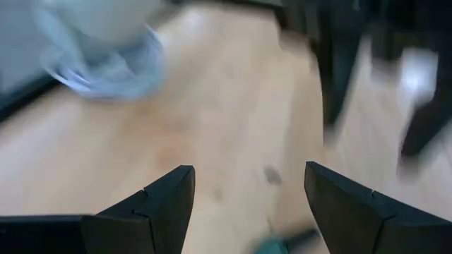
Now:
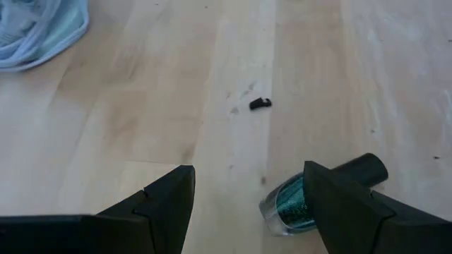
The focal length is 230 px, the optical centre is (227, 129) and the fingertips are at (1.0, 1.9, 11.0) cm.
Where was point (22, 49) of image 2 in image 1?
[105, 87]
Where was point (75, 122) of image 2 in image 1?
[133, 152]
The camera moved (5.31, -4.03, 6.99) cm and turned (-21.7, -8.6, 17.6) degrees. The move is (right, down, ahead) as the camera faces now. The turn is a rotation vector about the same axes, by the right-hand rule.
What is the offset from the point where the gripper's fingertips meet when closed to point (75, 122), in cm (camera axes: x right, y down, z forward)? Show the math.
In image 1: (133, 152)
Lens distortion: small
Without the rotation = (133, 152) rotated by (21.7, 8.6, -17.6) degrees = (168, 87)
Parallax in x = 168 - 75 = 93 px
Pixels from centre = 168 - 227 = -59 px
Depth = (focal length * move right - pixels from centre * move ahead) / parallax = (230 * 5.31 - (-59) * 6.99) / 93 = (1221.3 - (-412.41)) / 93 = 1633.71 / 93 = 17.6 cm
Right of the camera = (x - centre x) * depth / focal length = (75 - 227) * 17.6 / 230 = -11.6 cm
Down from the camera = (y - centre y) * depth / focal length = (122 - 129) * 17.6 / 230 = -0.5 cm
From the fingertips = (right, down, depth) - fingertips = (-11.6, -0.5, 17.6) - (1.0, 1.9, 11.0) = (-12.6, -2.4, 6.6) cm
Between the fingers? no
